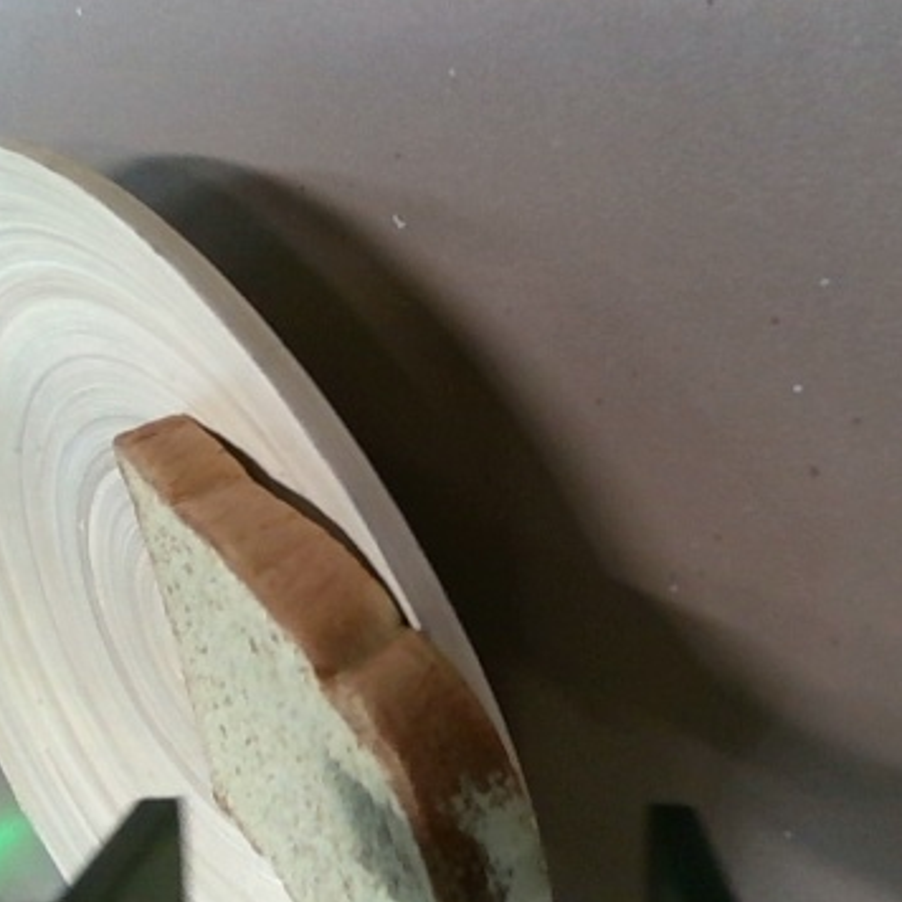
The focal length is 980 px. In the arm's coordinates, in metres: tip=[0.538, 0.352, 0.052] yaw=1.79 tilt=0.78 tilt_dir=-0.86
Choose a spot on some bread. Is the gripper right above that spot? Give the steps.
Bread: at (363, 768)
Where the gripper would land: (420, 840)
Offset right in the picture ~ -0.004 m
Offset up in the picture ~ 0.018 m
Picture right, in the arm's axes = (cos(yaw), sin(yaw)) = (cos(1.79), sin(1.79)) = (-0.217, 0.976)
Picture up, in the arm's axes = (-sin(yaw), cos(yaw)) = (-0.976, -0.217)
Move = offset right * picture right + offset up * picture up = -0.004 * (-0.217, 0.976) + 0.018 * (-0.976, -0.217) = (-0.017, -0.008) m
Goal = tip + move = (0.538, 0.352) + (-0.017, -0.008) = (0.521, 0.344) m
Distance to move = sqrt((-0.017)**2 + (-0.008)**2) = 0.019 m
Lined up (within 0.02 m)? 0.019 < 0.02, so yes
